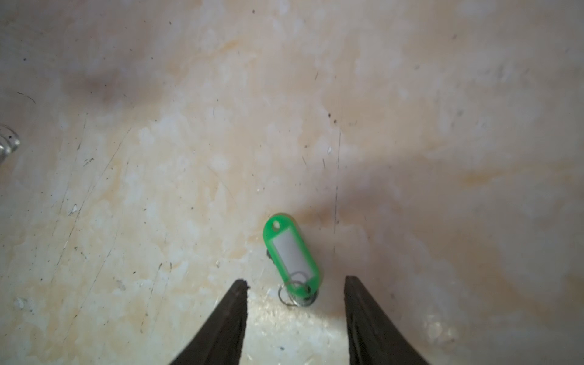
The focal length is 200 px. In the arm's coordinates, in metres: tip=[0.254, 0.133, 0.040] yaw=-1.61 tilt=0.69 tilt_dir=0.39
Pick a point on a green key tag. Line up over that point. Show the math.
Green key tag: at (292, 252)
Spot straight below the gripper: (312, 276)
Error right in the picture ≈ -0.013 m
Error up in the picture ≈ 0.012 m
Picture right, in the arm's axes = (cos(yaw), sin(yaw)) = (cos(-1.61), sin(-1.61)) = (-0.039, -0.999)
Picture up, in the arm's axes = (-sin(yaw), cos(yaw)) = (0.999, -0.039)
Move = error right * picture right + error up * picture up = -0.013 * (-0.039, -0.999) + 0.012 * (0.999, -0.039) = (0.012, 0.013) m
New position = tip + move = (0.254, 0.133) + (0.012, 0.013) = (0.266, 0.146) m
Distance to move = sqrt(0.012^2 + 0.013^2) = 0.018 m
Lined up before the move (within 0.02 m)? 0.018 < 0.02, so yes
